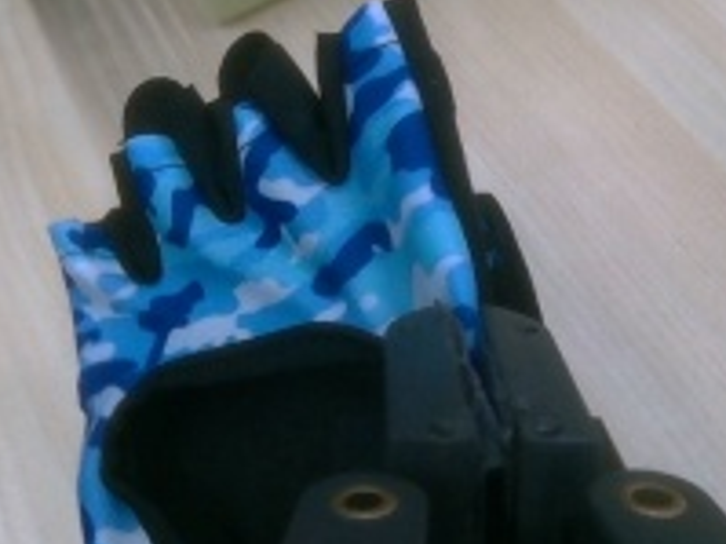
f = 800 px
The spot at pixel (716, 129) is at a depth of eighteen centimetres.
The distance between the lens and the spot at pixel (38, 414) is eighteen centimetres.
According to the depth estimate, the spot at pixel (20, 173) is twenty-two centimetres from the camera.
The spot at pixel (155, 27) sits twenty-three centimetres from the camera.
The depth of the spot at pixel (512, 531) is eight centimetres.
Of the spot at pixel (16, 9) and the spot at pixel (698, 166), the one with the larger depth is the spot at pixel (16, 9).
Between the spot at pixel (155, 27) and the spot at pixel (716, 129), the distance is sixteen centimetres.
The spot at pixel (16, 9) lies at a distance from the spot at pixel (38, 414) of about fourteen centimetres.
